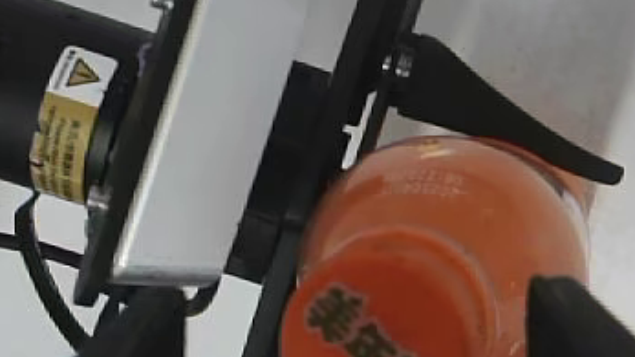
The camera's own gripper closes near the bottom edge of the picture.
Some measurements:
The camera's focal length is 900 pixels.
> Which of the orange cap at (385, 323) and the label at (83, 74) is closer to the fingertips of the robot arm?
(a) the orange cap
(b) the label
(a)
